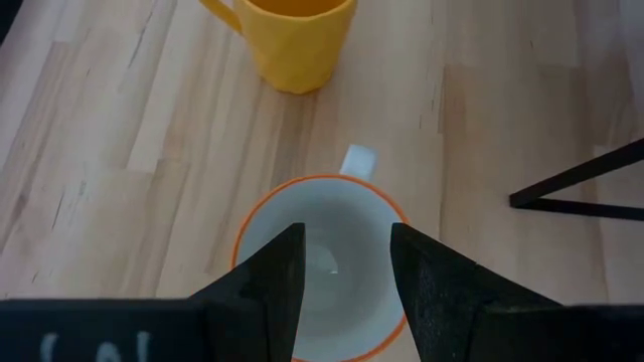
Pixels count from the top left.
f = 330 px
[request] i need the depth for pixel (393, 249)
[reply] 10.2 cm, roughly.
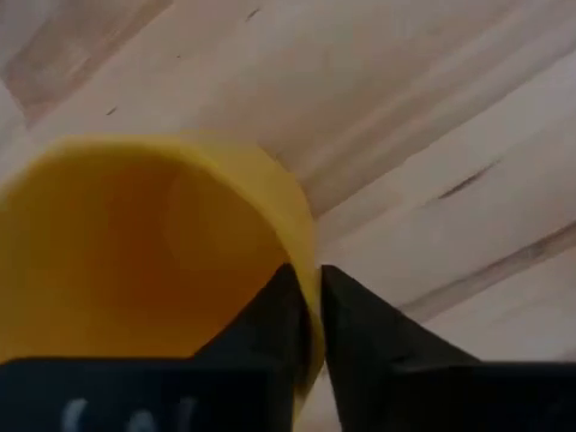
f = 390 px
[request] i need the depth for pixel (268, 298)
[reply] 8.3 cm, roughly.
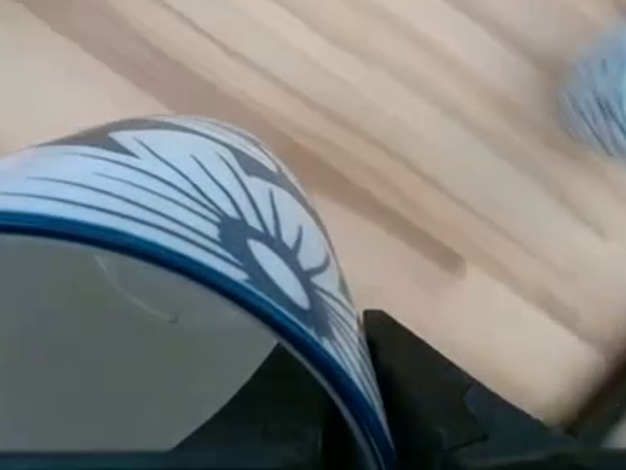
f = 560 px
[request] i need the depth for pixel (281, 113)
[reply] 34.5 cm, roughly.
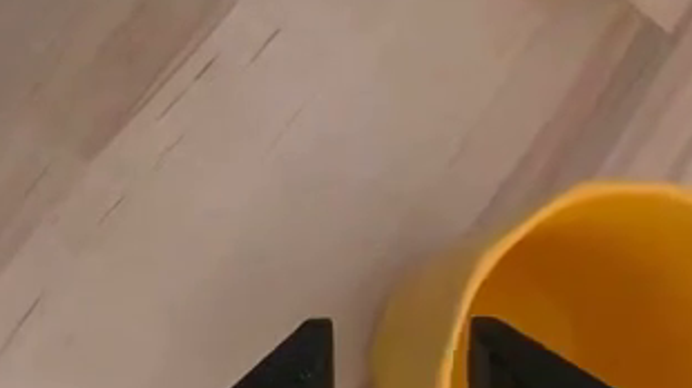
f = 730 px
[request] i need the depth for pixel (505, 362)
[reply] 8.9 cm, roughly.
